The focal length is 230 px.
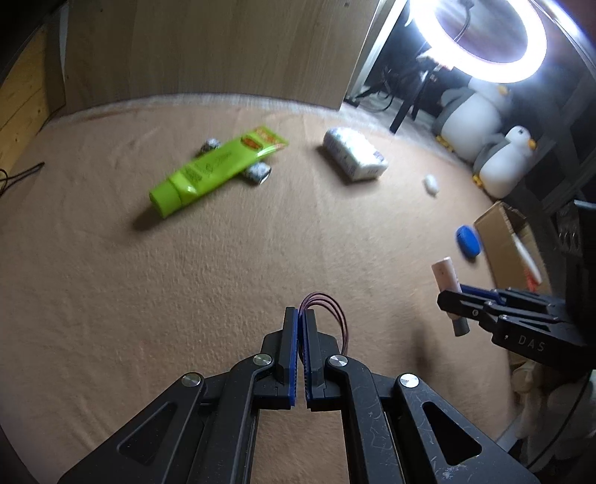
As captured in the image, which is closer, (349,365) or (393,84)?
(349,365)

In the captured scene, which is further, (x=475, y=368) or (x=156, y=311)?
(x=475, y=368)

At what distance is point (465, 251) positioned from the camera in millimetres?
264

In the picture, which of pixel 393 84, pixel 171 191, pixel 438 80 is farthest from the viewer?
pixel 438 80

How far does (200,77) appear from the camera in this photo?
0.268 m

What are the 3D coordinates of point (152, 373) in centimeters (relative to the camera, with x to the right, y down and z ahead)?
(-10.3, 8.4, 12.0)

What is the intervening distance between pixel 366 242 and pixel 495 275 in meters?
0.252

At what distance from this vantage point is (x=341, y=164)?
263 millimetres

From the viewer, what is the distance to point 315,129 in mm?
300

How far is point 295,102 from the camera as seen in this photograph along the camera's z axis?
338 mm

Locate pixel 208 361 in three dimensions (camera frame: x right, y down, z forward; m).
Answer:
(-0.063, 0.075, 0.137)

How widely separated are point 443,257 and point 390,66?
41.4 centimetres

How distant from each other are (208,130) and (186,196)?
0.424 ft

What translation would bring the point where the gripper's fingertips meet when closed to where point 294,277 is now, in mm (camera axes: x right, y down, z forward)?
(-4, -15, 54)

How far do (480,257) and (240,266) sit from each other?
1.138ft

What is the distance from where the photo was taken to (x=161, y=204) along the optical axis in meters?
0.162

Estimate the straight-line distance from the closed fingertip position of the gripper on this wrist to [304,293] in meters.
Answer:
0.050

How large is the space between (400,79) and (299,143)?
1.023 ft

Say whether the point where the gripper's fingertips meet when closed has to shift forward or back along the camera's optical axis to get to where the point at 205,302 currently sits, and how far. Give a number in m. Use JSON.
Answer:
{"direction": "forward", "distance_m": 0.026}

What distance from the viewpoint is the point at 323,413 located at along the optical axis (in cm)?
13.9

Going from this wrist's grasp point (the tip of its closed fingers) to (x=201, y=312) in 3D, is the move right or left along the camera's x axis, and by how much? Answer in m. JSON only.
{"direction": "left", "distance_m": 0.071}

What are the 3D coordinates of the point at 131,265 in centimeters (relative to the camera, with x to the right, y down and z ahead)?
(-13.6, 1.0, 15.0)

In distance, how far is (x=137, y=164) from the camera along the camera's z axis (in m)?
0.195

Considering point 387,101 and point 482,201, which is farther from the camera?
point 387,101

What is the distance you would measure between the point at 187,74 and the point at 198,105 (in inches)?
2.98

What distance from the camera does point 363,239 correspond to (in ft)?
0.733

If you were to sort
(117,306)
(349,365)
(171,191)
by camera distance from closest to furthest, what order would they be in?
(349,365), (117,306), (171,191)
